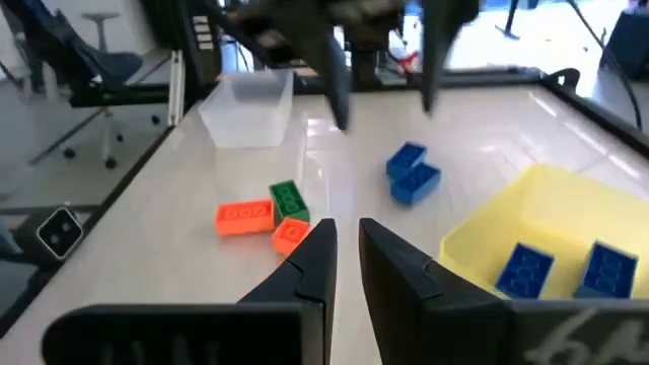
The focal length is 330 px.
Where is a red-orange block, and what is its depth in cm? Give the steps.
Location: (246, 217)
Edges: (215, 220), (273, 214)
Span in pixels = sqrt((273 - 215)^2 + (220 - 214)^2) = 58 px
Physical span ≈ 6.3 cm
Depth = focal length * physical span / span in pixels = 330 * 6.3 / 58 = 35.8 cm
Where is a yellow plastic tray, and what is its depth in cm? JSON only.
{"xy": [558, 211], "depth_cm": 33.6}
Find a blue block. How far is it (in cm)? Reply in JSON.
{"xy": [523, 275], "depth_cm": 28.7}
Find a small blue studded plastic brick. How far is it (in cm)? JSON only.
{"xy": [409, 156], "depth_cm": 44.2}
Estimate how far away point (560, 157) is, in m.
0.463
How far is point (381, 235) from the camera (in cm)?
9.3
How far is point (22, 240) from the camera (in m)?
0.320
